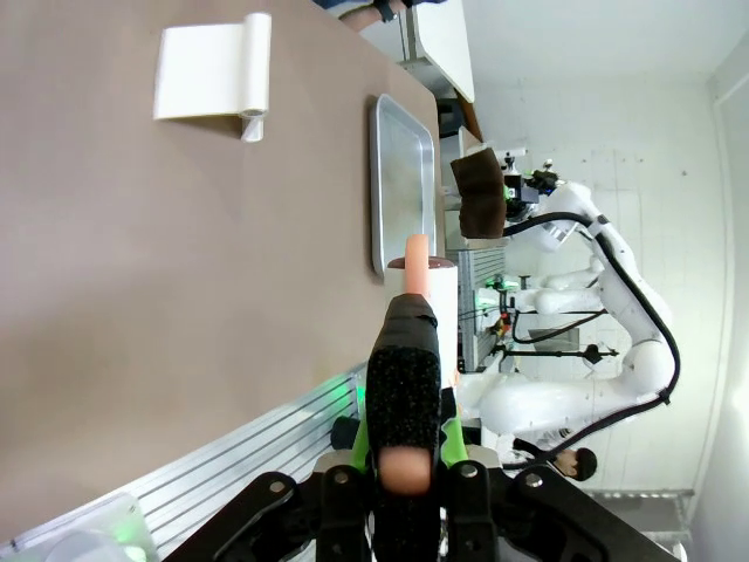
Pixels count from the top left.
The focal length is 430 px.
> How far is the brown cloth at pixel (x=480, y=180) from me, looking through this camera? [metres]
around 0.705 metres
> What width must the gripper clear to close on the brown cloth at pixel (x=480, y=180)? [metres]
around 0.075 metres
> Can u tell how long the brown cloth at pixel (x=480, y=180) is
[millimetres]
around 149 millimetres
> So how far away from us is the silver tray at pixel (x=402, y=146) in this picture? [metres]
around 0.872 metres
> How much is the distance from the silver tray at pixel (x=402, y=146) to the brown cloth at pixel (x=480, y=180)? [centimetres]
around 23.7 centimetres
